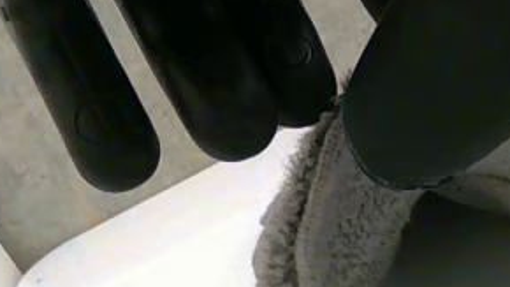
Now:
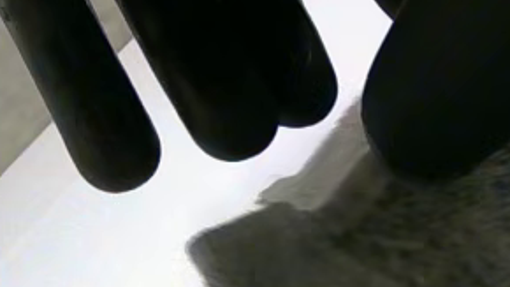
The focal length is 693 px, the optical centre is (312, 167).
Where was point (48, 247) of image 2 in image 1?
[161, 279]
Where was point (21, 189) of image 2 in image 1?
[152, 222]
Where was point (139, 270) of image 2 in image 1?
out of view
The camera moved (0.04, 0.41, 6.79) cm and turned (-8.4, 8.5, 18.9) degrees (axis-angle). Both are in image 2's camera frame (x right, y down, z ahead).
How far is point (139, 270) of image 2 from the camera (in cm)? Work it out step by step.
In image 1: out of view, so can't triangulate
Estimated depth ≈ 32.3 cm
